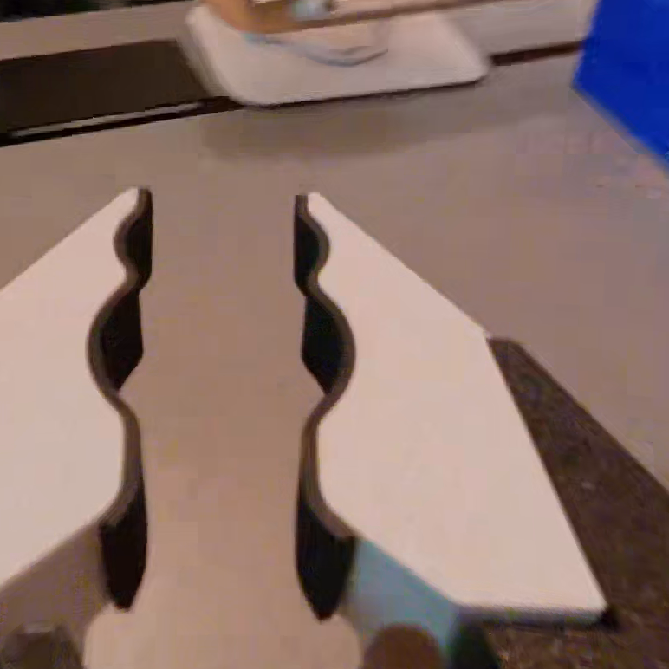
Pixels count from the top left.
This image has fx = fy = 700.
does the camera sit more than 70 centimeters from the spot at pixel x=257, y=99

nope

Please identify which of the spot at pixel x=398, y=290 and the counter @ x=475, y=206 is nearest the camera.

It looks like the spot at pixel x=398, y=290 is nearer.

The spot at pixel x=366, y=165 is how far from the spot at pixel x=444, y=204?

Roughly 6 centimeters in a straight line.

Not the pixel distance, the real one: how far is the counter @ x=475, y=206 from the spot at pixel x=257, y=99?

They're about 18 centimeters apart.

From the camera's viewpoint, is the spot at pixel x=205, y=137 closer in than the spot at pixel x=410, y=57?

yep

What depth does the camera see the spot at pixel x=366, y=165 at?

Approximately 49 centimeters.

